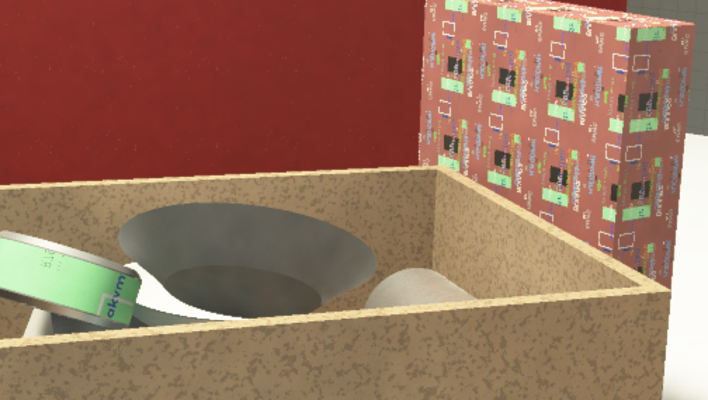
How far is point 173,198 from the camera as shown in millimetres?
921

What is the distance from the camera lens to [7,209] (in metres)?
0.887

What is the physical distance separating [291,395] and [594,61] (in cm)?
32.3

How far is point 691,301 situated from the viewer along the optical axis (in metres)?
1.261

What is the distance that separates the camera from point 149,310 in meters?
0.802

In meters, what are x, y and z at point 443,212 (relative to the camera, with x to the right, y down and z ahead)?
(0.062, 0.009, 0.972)

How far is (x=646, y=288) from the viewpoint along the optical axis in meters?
0.721

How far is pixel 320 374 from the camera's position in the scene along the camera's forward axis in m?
0.663

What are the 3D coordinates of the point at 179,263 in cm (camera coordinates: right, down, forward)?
(-9.3, 3.4, 74.6)

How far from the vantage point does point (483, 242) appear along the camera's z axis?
910mm

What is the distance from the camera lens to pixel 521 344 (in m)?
0.696
